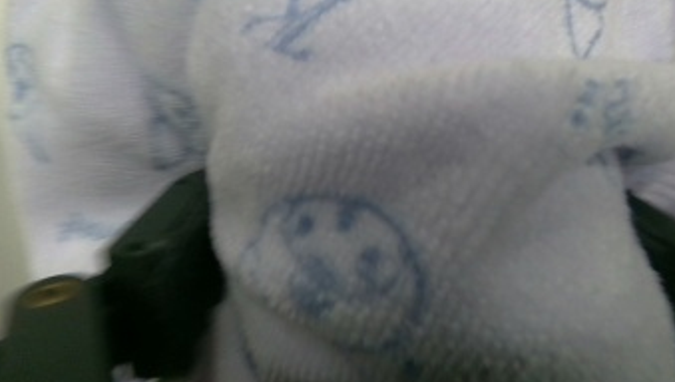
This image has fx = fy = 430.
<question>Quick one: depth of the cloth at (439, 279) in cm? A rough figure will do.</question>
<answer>6 cm</answer>
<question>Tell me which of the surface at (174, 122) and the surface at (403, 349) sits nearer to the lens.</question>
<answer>The surface at (403, 349)</answer>
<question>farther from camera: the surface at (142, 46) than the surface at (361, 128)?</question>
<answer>Yes</answer>
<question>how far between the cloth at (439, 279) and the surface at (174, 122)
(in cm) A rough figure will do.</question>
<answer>6 cm</answer>
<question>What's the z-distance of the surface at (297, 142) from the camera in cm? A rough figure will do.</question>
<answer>7 cm</answer>
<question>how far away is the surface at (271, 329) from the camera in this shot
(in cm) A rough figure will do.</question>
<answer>7 cm</answer>
